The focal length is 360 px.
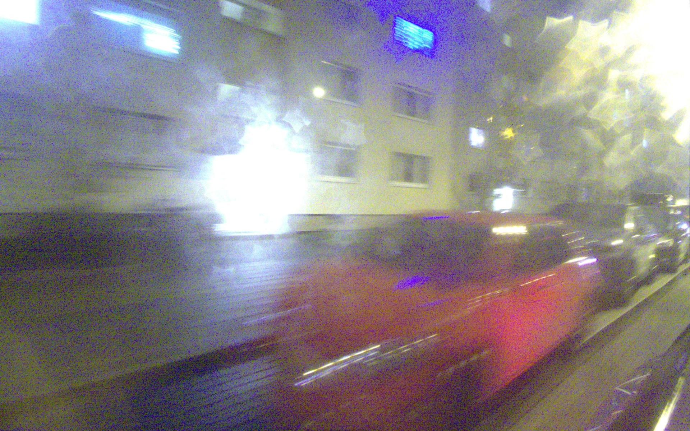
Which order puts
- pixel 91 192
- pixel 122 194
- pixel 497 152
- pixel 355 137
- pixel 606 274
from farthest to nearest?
pixel 497 152
pixel 355 137
pixel 122 194
pixel 91 192
pixel 606 274

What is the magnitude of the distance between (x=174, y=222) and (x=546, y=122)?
2852 centimetres

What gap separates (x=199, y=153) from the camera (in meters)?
10.1

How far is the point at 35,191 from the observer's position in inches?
316

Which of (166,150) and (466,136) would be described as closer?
(166,150)

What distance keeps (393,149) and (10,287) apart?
1221cm

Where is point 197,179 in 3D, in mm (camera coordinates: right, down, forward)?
(-4046, -861, 10084)

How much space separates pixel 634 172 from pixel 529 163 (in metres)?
35.4

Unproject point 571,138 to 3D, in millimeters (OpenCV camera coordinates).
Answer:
(19686, -5951, 30391)

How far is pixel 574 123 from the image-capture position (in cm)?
3096

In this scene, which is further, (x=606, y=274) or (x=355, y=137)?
(x=355, y=137)

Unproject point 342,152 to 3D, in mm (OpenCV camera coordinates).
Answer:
(84, -2181, 13756)

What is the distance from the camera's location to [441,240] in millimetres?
4019

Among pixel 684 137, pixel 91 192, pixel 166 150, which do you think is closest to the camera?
pixel 91 192

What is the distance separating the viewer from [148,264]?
22.8ft

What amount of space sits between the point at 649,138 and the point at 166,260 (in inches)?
2693

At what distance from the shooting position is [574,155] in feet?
103

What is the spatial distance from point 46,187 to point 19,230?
2102mm

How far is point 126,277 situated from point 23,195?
4.15 meters

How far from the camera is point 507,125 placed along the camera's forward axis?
25.3 metres

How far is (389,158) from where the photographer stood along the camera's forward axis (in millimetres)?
14418

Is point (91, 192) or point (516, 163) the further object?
point (516, 163)

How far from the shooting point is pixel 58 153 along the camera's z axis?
6.73 m
